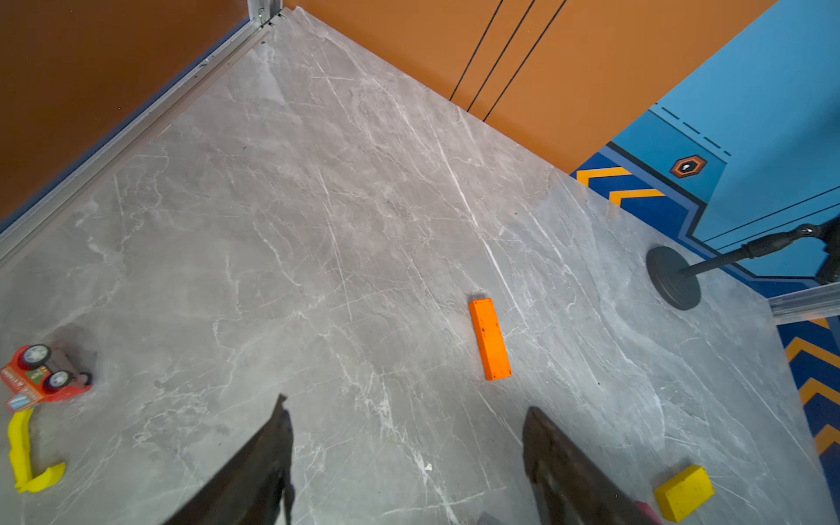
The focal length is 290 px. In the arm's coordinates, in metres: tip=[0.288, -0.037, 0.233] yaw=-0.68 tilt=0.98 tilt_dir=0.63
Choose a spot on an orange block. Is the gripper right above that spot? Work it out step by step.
Orange block: at (485, 321)
Where the gripper would land: (326, 417)
Error right in the image ≈ 0.176 m
Error up in the image ≈ 0.099 m
Image right, in the arm's axes = (cos(yaw), sin(yaw)) = (cos(-0.68), sin(-0.68)) = (0.778, -0.629)
Image up, in the arm's axes = (-sin(yaw), cos(yaw)) = (0.629, 0.778)
Move = error right * image right + error up * image up = 0.176 * (0.778, -0.629) + 0.099 * (0.629, 0.778) = (0.199, -0.034) m
Target = tip + move = (0.288, -0.037) + (0.199, -0.034) = (0.487, -0.071) m
Distance to move = sqrt(0.199^2 + (-0.034)^2) = 0.202 m
Lined up (within 0.02 m)? 0.202 >= 0.02, so no
